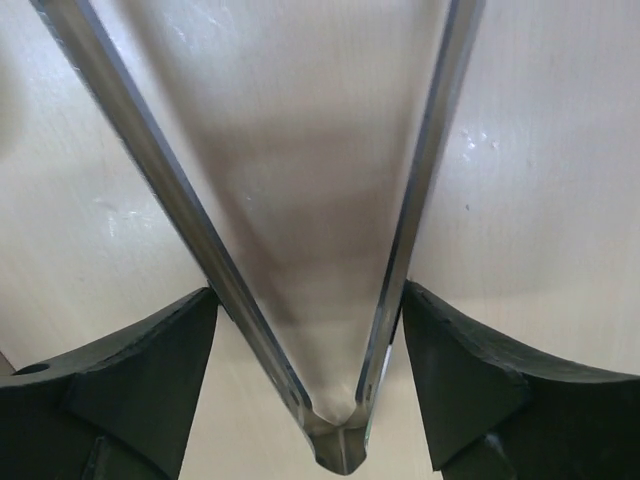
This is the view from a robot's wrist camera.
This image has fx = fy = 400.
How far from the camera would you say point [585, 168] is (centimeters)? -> 11.9 cm
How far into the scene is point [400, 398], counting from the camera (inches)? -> 6.7 in
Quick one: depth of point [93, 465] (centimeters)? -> 7.1 cm
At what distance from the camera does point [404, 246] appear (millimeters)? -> 133 mm
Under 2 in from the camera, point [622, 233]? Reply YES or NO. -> NO
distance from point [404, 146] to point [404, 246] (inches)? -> 1.3 in
